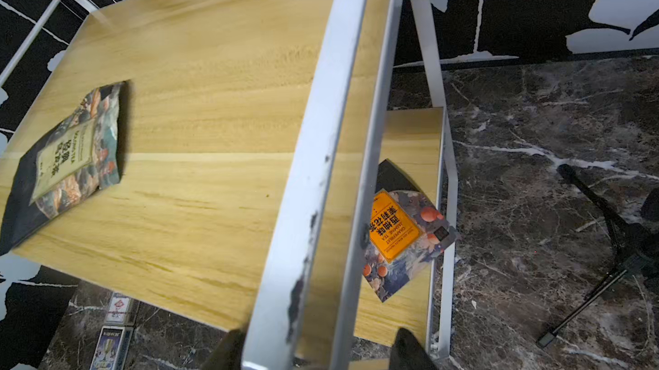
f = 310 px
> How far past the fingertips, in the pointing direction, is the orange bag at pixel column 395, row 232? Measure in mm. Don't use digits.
One hundred forty-one millimetres
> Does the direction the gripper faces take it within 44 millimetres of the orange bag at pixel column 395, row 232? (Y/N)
N
